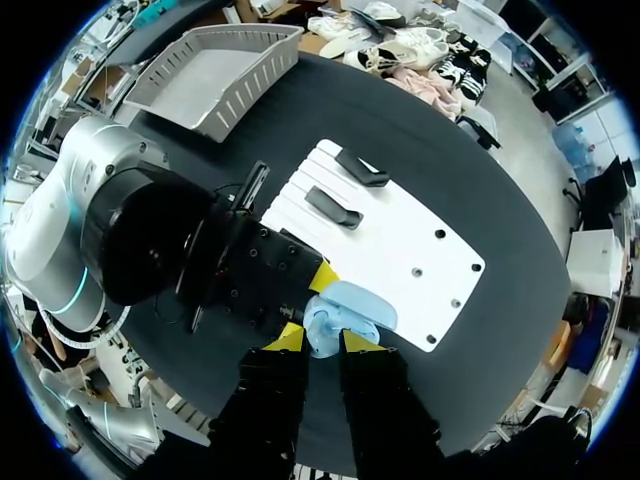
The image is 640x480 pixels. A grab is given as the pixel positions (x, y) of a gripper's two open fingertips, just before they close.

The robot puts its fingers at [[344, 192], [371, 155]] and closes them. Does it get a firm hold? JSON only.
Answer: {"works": true}

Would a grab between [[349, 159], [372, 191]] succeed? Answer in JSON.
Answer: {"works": false, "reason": "too_narrow"}

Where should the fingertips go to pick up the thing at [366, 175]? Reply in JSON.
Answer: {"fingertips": [[350, 186], [369, 162]]}

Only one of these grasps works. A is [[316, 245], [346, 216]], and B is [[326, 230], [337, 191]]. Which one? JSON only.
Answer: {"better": "B", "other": "finger_hits_object"}

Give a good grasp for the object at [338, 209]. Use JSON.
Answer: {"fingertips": [[322, 226], [342, 197]]}

